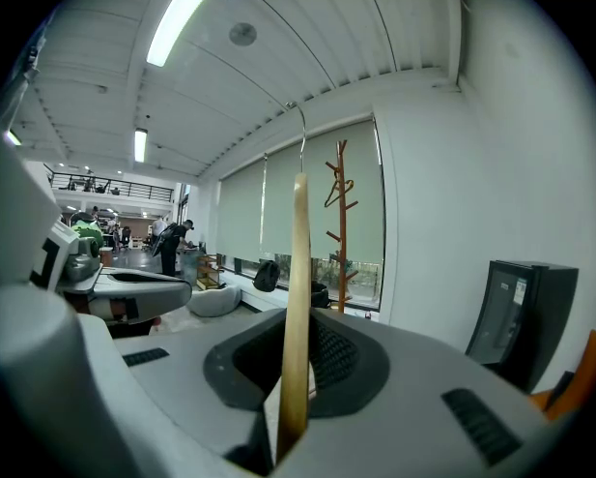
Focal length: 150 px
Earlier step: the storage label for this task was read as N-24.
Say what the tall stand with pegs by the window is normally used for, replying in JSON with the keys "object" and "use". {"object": "coat stand", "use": "hanging coats, hats and bags"}
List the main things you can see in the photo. hanger, coat stand, window blinds, black cabinet, ceiling lights, people
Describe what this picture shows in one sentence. A wide-angle view of a large white indoor space shows a wooden hanger close to the camera, a coat stand by windows with lowered blinds, a black cabinet on the right and people in the background.
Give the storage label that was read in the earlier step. N-24
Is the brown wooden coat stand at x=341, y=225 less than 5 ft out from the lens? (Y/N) Y
